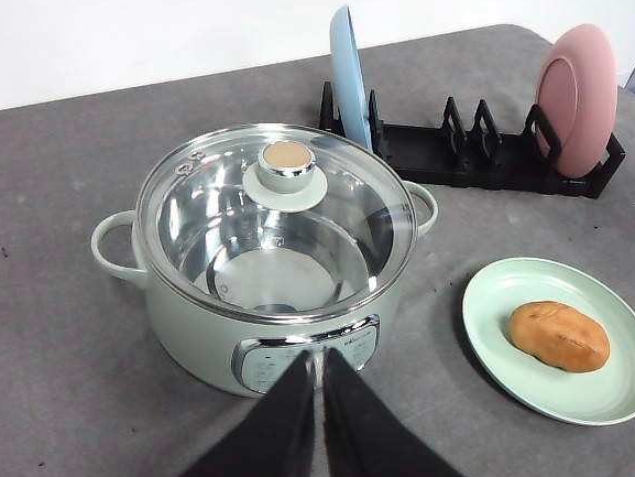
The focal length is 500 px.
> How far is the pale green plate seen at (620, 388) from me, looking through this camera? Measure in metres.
0.501 metres
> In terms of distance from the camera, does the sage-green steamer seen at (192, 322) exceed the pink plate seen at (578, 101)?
Nope
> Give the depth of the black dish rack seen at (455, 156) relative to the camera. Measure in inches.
27.9 inches
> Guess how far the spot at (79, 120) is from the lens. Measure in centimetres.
73.2 centimetres
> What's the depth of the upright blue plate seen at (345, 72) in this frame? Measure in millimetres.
572 millimetres
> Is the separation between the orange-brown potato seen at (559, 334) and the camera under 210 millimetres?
Nope
